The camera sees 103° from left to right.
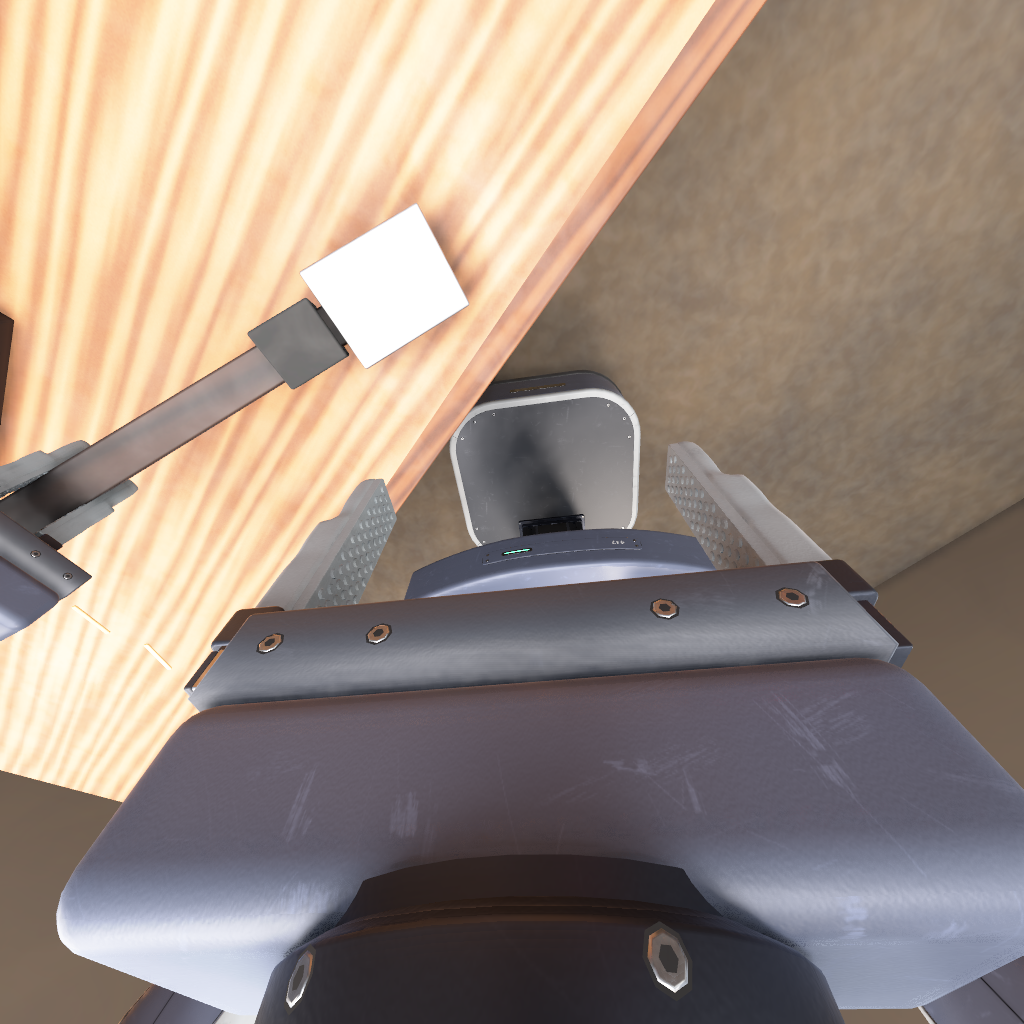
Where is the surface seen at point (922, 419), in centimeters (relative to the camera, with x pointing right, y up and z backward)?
(123.8, 27.9, -122.5)

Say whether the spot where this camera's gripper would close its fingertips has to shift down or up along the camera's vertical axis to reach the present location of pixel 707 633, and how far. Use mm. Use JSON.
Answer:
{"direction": "down", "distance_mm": 31}

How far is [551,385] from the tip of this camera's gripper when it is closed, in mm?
906

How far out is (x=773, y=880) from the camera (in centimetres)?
3.9

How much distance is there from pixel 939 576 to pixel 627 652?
2045mm

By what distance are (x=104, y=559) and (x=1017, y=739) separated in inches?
82.20

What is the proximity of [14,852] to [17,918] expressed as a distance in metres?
0.210

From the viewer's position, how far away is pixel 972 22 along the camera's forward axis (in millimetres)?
798

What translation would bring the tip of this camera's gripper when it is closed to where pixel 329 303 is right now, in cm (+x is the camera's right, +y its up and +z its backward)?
(-13.9, 14.2, -13.6)

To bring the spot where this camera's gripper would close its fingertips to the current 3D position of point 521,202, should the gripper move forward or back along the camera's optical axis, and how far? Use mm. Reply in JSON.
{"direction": "forward", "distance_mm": 168}

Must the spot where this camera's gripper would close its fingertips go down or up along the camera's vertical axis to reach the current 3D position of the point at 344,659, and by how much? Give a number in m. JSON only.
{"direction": "down", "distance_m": 0.037}

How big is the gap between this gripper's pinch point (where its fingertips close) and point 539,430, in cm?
85.0

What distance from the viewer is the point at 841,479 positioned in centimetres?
133.5

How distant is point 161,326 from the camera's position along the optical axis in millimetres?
384

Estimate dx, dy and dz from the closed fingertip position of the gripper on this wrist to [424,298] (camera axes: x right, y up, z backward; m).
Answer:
(-0.074, 0.155, -0.154)

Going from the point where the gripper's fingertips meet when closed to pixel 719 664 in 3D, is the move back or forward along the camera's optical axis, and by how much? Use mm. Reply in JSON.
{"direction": "back", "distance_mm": 103}

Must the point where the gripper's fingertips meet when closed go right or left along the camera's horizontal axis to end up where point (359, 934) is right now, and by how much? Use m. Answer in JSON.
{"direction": "left", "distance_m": 0.018}

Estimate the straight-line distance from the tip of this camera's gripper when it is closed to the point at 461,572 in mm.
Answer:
418

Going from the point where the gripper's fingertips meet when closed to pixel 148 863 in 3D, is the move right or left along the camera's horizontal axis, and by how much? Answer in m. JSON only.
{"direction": "left", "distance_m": 0.047}

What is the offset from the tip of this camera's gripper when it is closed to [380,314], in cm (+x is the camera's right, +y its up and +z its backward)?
(-10.6, 14.0, -14.9)
